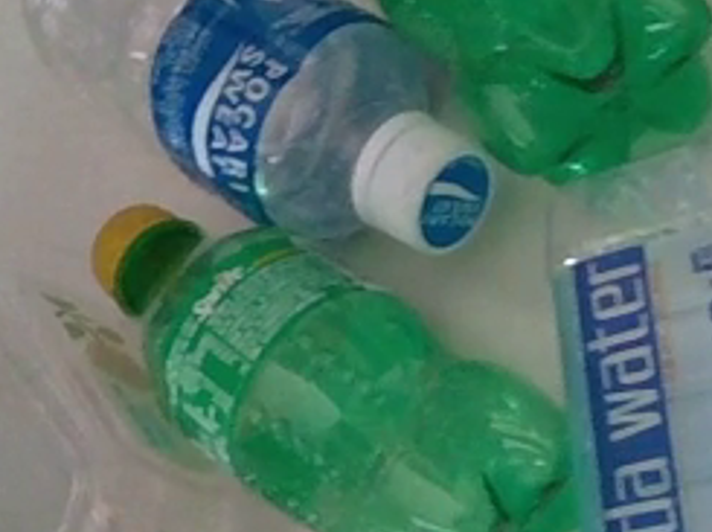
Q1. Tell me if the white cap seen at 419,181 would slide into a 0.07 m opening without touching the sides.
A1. Yes.

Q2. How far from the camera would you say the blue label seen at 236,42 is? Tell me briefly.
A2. Around 0.285 m.

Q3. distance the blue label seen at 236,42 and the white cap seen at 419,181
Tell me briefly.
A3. Best guess: 0.062 m.

